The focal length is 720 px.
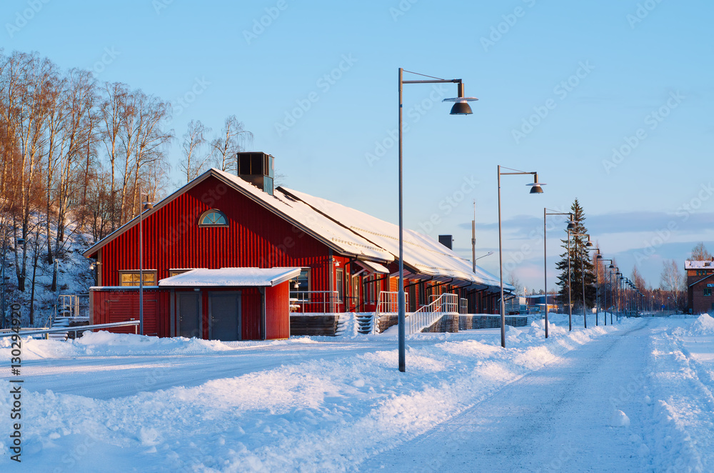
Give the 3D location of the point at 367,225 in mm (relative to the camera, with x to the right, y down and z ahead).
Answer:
(729, -780, 50781)

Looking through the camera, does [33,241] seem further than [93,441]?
Yes

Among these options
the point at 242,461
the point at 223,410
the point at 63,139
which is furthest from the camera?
the point at 63,139

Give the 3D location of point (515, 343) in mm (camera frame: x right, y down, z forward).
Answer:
(6827, 4587, 30984)

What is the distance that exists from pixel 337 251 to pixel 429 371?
18.0m

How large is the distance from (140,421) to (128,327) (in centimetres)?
2682

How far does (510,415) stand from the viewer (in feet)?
38.3

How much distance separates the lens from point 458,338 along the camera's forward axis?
113 feet

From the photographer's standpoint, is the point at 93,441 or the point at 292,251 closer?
the point at 93,441

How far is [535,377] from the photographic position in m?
18.1

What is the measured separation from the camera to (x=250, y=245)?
36.4 meters

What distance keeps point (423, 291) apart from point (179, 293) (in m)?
19.9

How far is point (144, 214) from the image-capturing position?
121ft

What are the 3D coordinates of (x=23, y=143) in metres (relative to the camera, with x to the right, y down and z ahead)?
(-23.62, -6.61, 51.12)

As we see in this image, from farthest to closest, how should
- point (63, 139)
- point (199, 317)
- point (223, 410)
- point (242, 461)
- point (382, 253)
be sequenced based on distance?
1. point (63, 139)
2. point (382, 253)
3. point (199, 317)
4. point (223, 410)
5. point (242, 461)

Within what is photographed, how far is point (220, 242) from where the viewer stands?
120ft

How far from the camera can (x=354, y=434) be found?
9641 mm

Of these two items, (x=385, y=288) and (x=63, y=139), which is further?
(x=63, y=139)

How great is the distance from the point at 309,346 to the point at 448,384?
43.8 feet

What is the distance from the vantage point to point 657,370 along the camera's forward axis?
19031 mm

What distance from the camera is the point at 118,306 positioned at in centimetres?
3516

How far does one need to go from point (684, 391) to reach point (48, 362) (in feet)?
59.6

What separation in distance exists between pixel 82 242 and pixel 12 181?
14541 mm
